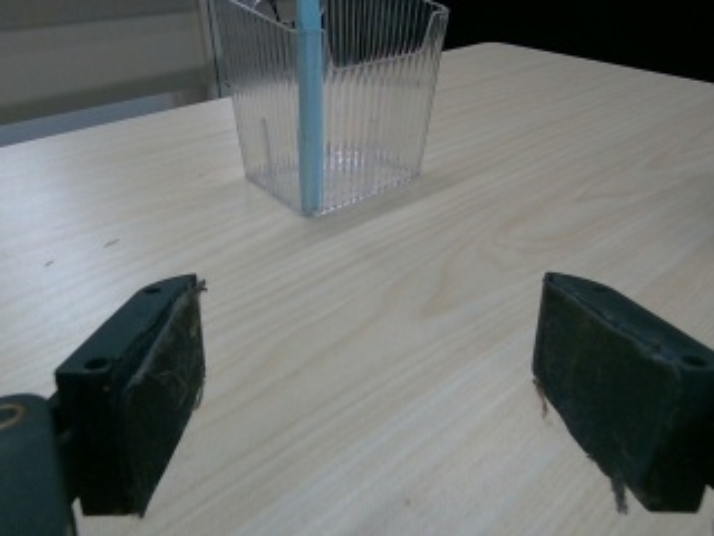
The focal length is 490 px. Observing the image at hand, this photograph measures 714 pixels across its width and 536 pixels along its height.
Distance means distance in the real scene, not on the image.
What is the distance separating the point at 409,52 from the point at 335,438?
23.7 cm

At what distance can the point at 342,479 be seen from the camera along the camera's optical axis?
0.511ft

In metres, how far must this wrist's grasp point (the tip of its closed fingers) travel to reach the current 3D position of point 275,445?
0.080

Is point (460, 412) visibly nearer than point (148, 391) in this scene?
No

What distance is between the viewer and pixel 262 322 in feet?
0.701

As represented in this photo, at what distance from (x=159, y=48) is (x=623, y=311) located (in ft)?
4.921

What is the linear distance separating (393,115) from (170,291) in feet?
0.751

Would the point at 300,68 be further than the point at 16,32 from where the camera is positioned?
No

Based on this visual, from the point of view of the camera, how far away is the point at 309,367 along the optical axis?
7.61 inches

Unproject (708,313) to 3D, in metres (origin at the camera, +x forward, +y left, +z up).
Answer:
(0.233, -0.164, -0.021)

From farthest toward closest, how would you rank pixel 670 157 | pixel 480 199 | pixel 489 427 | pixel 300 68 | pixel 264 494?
1. pixel 670 157
2. pixel 480 199
3. pixel 300 68
4. pixel 489 427
5. pixel 264 494

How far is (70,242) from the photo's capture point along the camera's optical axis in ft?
0.844

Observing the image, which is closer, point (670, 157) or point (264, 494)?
point (264, 494)

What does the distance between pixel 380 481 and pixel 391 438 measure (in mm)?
17

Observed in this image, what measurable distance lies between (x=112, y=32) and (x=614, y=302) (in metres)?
1.452

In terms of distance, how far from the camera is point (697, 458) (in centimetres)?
6.9

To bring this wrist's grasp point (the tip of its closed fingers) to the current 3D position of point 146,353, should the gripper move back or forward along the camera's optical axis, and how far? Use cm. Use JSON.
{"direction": "back", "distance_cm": 4.2}

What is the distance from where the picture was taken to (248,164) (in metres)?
0.318

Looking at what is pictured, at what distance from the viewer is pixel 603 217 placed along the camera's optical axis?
30.3 cm

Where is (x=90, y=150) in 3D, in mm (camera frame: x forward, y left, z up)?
(357, 203, 89)

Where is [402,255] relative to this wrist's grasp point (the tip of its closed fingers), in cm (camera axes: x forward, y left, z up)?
(14.7, -2.0, 1.4)

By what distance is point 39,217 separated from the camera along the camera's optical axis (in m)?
0.276

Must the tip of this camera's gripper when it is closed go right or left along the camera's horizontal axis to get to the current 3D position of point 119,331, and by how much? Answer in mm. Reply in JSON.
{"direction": "left", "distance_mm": 40}

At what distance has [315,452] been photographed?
16.3 centimetres

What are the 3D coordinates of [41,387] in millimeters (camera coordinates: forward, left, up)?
(178, 120, -46)

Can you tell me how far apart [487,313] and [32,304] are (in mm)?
210

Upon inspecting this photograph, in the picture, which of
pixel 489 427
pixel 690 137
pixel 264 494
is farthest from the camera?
pixel 690 137
